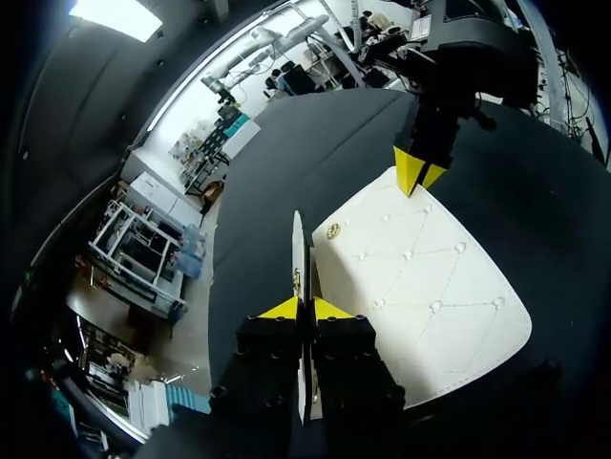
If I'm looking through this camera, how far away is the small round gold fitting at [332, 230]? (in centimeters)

20.4 cm

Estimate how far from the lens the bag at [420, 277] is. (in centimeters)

11.7 cm

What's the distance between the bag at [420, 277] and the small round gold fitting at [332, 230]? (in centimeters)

10.5 cm

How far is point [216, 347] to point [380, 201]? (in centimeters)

38.6 cm

